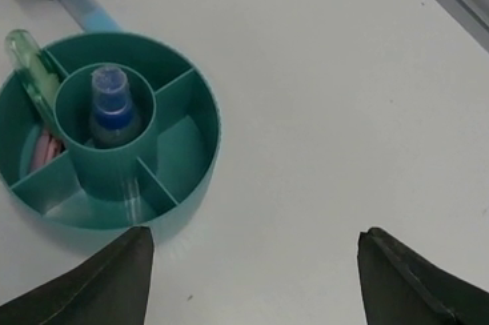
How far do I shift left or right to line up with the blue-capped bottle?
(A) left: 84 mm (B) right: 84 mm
A

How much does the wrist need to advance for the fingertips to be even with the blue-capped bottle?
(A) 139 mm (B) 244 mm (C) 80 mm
A

